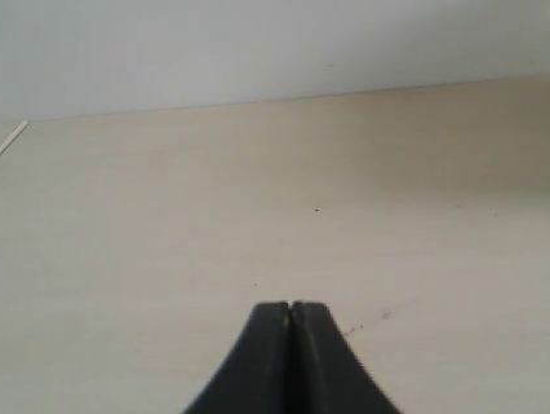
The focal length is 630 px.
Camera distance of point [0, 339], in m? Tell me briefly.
The camera is 0.426 meters from point [0, 339].
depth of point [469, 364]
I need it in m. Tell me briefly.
Depth: 0.352 meters.
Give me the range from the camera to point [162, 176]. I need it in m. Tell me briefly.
Approximately 0.579 meters.
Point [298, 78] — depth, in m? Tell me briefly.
0.667 meters.
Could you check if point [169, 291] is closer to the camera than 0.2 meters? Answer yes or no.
No.
